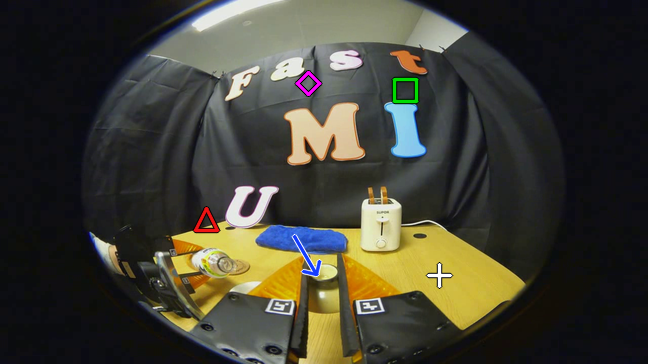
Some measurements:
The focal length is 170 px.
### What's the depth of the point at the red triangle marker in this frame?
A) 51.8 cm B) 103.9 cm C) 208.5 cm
B

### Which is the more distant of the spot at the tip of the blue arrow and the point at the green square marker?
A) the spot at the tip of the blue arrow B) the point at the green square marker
B

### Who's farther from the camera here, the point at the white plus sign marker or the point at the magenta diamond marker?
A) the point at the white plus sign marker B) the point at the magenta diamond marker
B

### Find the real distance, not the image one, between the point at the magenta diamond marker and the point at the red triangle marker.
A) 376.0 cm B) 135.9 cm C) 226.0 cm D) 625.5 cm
B

